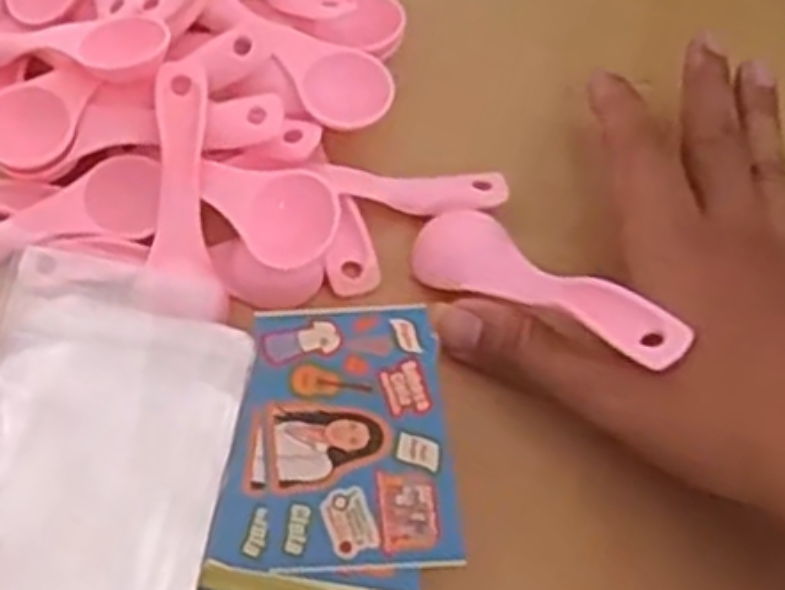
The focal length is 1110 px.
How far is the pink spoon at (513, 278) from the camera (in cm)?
38.2
